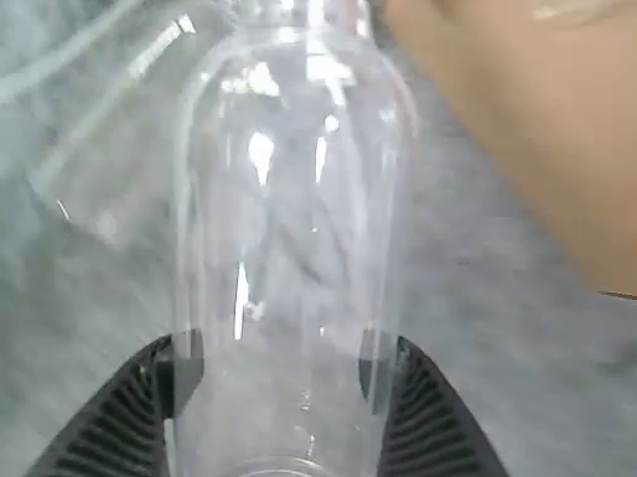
How far away does the point at 66,333 sit from the point where this was shot, in cm? Tell me briefly. -> Depth: 23.7 cm.
What's the camera's distance to the point at 113,198, in cm? Tell me briefly. -> Roughly 23.8 cm from the viewpoint.
I'd like the distance from the camera to the point at 108,25. Answer in cm. Tell me briefly. -> Depth: 23.9 cm.
How far does the point at 109,314 sit from the point at 149,114, in cm? Tell me briefly. -> 8.7 cm
the camera and the point at 109,314 less than 60 cm apart? Yes or no? -> yes
depth of the point at 149,114
Answer in cm. Tell me briefly. -> That's 23.9 cm.
